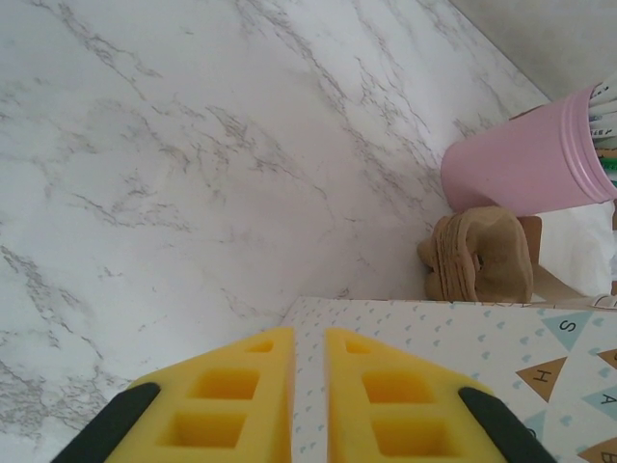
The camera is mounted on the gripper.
The pink cup located at x=534, y=164 is located 34.5 cm from the end effector's fingertips.
